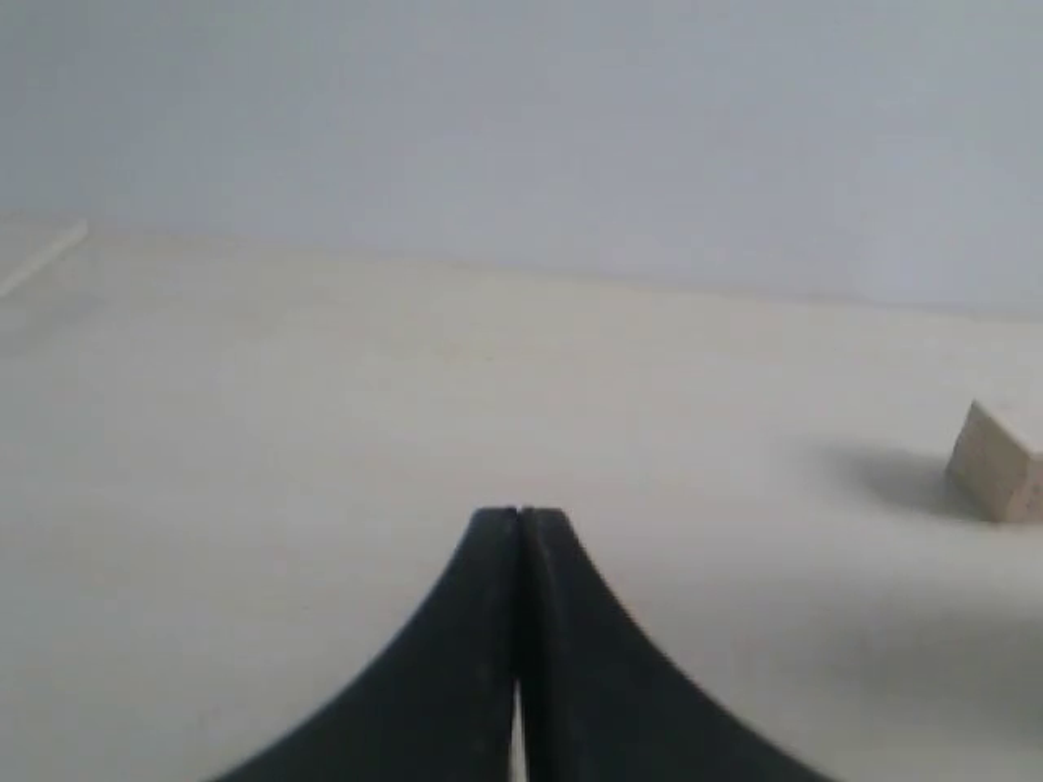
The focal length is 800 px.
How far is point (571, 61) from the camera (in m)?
0.59
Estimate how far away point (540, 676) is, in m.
0.08
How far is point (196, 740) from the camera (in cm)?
30.7
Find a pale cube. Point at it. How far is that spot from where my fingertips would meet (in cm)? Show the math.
Where the fingertips would meet: at (529, 568), depth ≈ 12.0 cm
Pale cube: at (998, 465), depth ≈ 45.8 cm
Forward = object depth - fingertip depth = 45.8 - 12.0 = 33.8 cm
Right of the fingertips ≈ 26.9 cm
Down from the fingertips ≈ 3.0 cm
Distance = √(forward² + right² + down²) = √(33.8² + 26.9² + 3.0²) = 43.3 cm
